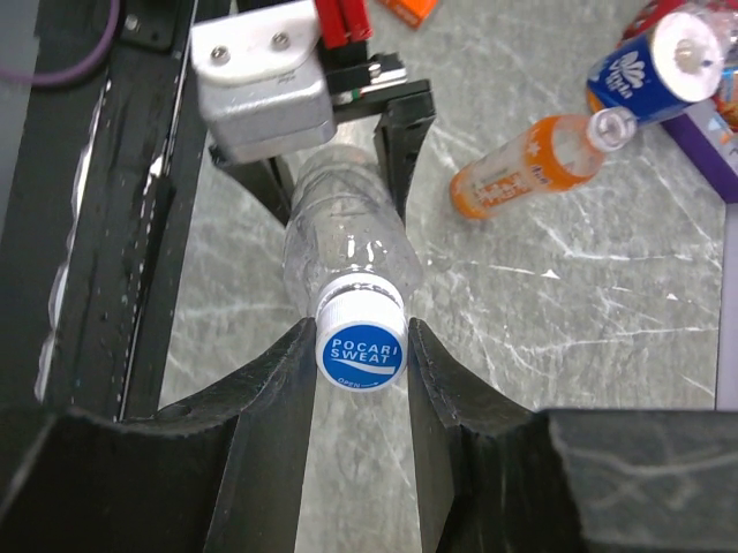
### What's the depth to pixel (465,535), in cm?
Roughly 6.4 cm.

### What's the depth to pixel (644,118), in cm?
Roughly 55.2 cm.

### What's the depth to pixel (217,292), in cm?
Roughly 44.7 cm.

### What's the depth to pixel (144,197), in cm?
Roughly 43.3 cm.

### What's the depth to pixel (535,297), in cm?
Roughly 55.0 cm.

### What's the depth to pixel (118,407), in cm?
Roughly 41.7 cm.

